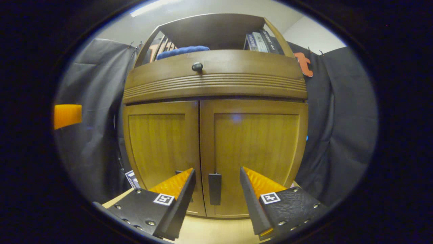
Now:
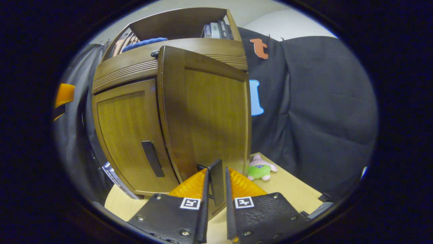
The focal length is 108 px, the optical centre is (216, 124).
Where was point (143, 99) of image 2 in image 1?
[182, 124]
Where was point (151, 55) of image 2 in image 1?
[193, 68]
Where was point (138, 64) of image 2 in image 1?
[177, 78]
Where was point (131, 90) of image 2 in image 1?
[167, 110]
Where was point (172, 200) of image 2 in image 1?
on the gripper
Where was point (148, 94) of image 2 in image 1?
[188, 118]
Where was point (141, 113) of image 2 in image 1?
[179, 139]
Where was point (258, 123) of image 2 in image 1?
hidden
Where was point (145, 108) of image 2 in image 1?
[184, 135]
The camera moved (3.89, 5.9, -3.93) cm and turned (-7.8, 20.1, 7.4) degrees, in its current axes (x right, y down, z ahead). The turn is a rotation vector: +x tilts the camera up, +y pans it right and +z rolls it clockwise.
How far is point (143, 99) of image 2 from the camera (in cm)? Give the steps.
Same point in image 1: (182, 124)
Lens distortion: too large to triangulate
Estimated depth: about 23.2 cm
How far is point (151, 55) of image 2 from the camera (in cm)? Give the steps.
Same point in image 1: (193, 68)
Lens distortion: too large to triangulate
Estimated depth: about 19.3 cm
